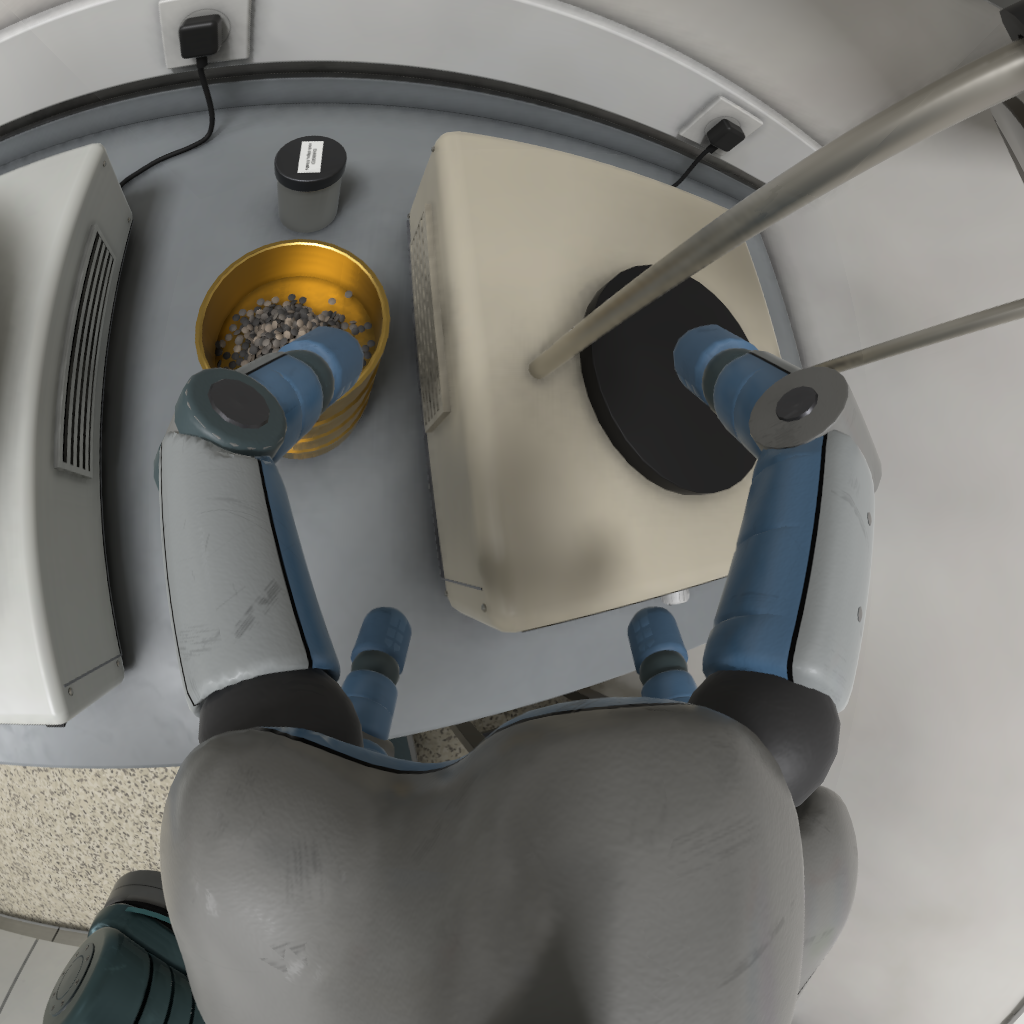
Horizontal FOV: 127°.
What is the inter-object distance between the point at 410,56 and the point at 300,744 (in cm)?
53.5

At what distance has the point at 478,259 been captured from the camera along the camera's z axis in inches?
9.96

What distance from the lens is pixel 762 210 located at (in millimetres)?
104

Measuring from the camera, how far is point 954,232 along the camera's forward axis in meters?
0.314

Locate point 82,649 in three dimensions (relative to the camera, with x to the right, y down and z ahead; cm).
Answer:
(-26.7, 8.6, 19.0)

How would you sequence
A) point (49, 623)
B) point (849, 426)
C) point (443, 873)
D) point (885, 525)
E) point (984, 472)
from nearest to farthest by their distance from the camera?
1. point (443, 873)
2. point (849, 426)
3. point (49, 623)
4. point (984, 472)
5. point (885, 525)

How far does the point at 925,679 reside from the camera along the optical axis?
1.436 ft

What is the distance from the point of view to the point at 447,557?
321 millimetres

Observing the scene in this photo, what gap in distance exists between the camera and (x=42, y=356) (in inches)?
6.29

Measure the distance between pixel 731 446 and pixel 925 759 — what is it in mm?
624

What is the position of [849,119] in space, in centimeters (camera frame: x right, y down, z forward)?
(47.8, -55.6, 35.5)

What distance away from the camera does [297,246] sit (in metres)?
0.213

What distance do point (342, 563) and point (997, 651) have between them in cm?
76.4

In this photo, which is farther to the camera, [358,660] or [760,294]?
[760,294]

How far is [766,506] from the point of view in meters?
0.061

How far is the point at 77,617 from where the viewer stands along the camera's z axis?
19.2 centimetres

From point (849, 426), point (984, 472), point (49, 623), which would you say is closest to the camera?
point (849, 426)

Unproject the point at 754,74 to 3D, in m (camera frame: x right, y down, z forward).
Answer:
(0.295, -0.532, 0.324)

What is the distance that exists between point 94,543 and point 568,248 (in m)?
0.391

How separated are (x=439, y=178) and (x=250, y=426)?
289mm

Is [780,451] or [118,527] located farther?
[118,527]

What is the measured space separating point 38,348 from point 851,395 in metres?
0.357

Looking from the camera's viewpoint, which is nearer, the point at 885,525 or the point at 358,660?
the point at 358,660
